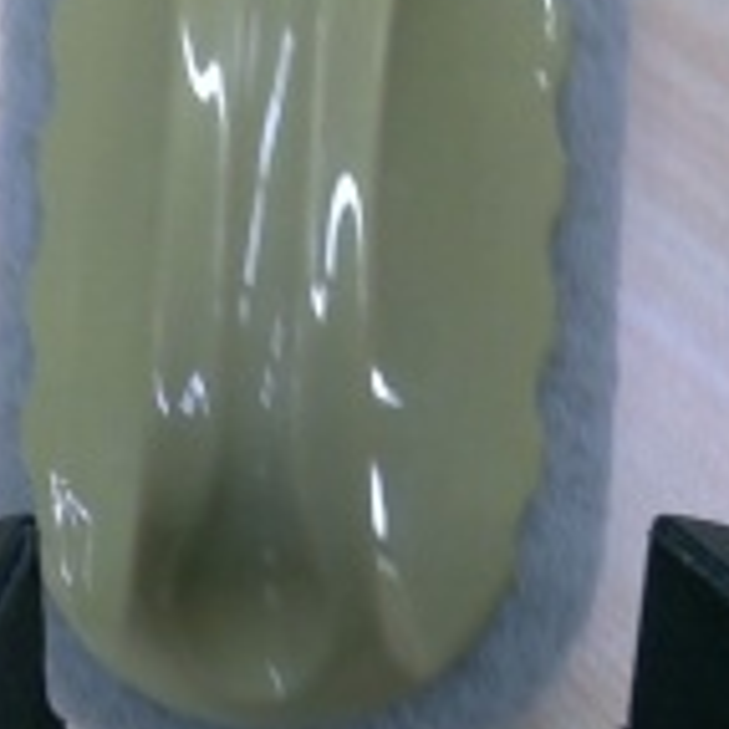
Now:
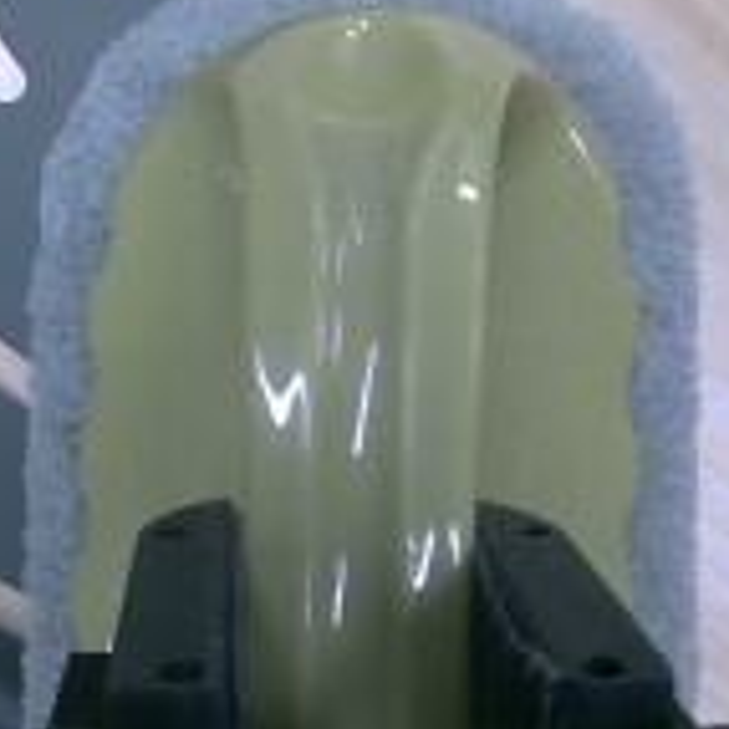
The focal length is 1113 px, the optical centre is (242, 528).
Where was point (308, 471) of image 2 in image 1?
moved
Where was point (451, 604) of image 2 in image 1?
moved
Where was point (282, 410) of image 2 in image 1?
moved
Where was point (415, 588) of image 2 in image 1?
moved
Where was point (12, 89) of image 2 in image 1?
out of view
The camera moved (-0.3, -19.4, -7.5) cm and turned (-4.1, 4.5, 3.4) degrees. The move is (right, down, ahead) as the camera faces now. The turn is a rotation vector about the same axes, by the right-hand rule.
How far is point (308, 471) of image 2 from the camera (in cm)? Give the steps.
In image 1: it moved, so can't triangulate
Estimated depth ≈ 9.0 cm
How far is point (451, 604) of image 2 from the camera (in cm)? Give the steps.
In image 1: it moved, so can't triangulate
Estimated depth ≈ 9.1 cm
